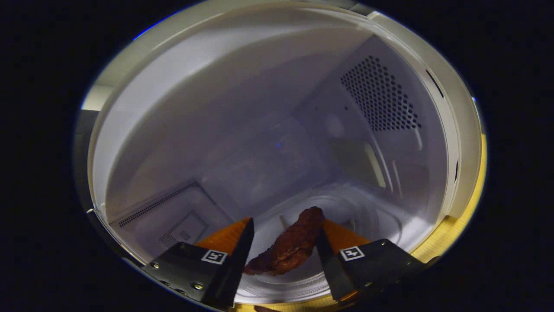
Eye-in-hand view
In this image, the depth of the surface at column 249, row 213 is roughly 0.252 metres.
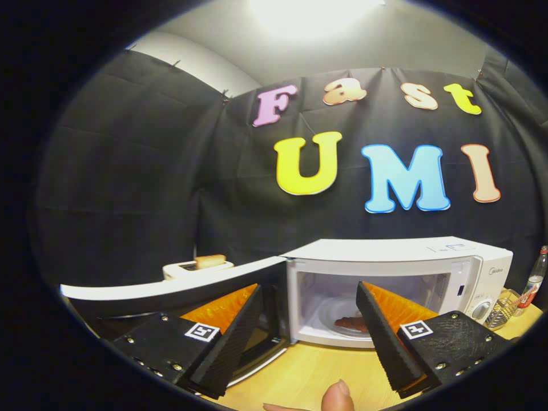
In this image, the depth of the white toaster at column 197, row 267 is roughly 0.458 metres.
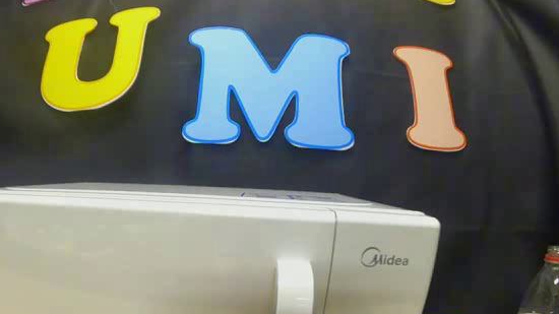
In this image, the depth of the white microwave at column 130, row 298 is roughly 0.164 metres.
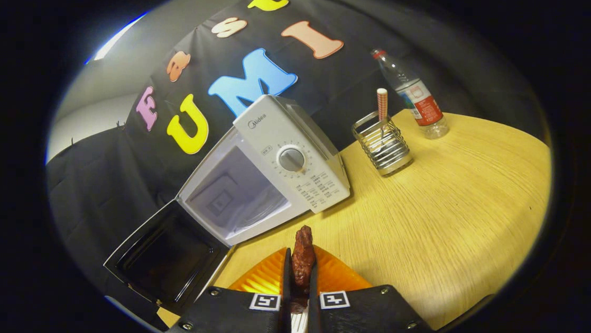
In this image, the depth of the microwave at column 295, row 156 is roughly 0.260 metres.
